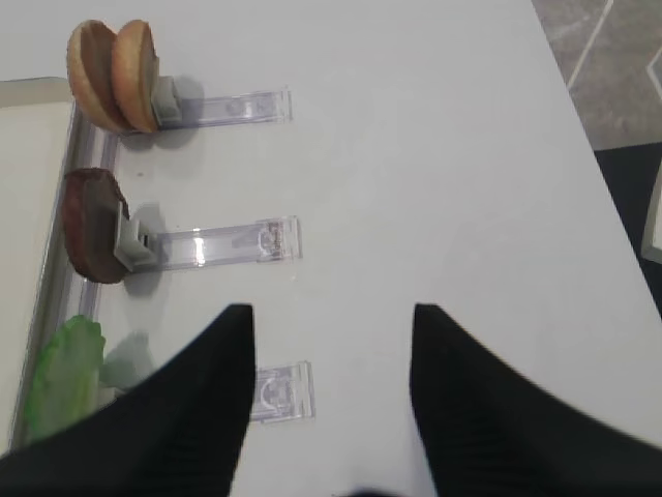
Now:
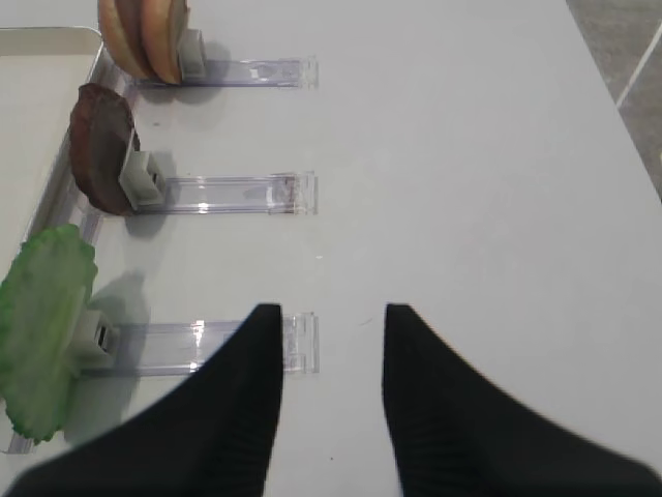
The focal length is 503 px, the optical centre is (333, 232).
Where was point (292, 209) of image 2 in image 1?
[278, 256]
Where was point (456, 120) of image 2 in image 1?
[427, 145]
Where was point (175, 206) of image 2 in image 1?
[168, 263]
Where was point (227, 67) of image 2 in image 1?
[201, 106]
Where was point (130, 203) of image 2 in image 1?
[126, 267]
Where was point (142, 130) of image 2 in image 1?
[127, 186]
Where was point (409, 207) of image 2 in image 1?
[387, 243]
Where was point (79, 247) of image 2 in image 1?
[86, 331]
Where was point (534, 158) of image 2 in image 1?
[502, 181]
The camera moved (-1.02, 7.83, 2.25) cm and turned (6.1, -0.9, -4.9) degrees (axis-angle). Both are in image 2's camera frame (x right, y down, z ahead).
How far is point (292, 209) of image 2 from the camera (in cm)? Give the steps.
Match in image 1: (278, 256)
Lens distortion: small
Without the rotation = (278, 256) rotated by (-6.1, 0.9, 4.9) degrees = (281, 305)
Parallax in y = 305 − 209 = 96 px
Pixels from centre = 305 − 232 = 73 px
Depth = (focal length × move down − pixels from centre × move ahead) ÷ parallax = (503 × 7.83 − 73 × 2.25) ÷ 96 = (3938.49 − 164.25) ÷ 96 = 3774.24 ÷ 96 = 39.3 cm
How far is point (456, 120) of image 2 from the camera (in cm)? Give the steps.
Match in image 1: (427, 145)
Lens distortion: small
Without the rotation = (427, 145) rotated by (-6.1, 0.9, 4.9) degrees = (439, 208)
Parallax in y = 208 − 120 = 88 px
Pixels from centre = 208 − 232 = -24 px
Depth = (focal length × move down − pixels from centre × move ahead) ÷ parallax = (503 × 7.83 − (-24) × 2.25) ÷ 88 = (3938.49 − (-54)) ÷ 88 = 3992.49 ÷ 88 = 45.4 cm
